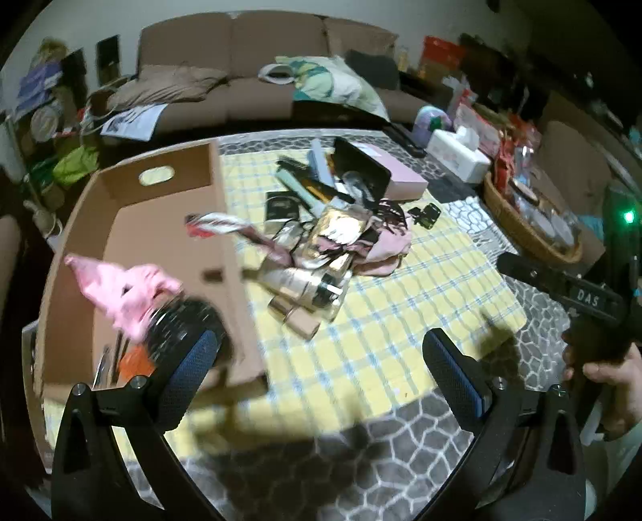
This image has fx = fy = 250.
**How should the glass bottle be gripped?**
Grip it gently but firmly around its body so it doesn't slip or crack.

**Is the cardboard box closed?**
No, the cardboard box is open.

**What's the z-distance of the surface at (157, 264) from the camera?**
28.5 centimetres

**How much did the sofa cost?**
I can't tell the sofa's price from a photo.

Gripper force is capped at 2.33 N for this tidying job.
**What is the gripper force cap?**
The gripper force is capped at 2.33 N.

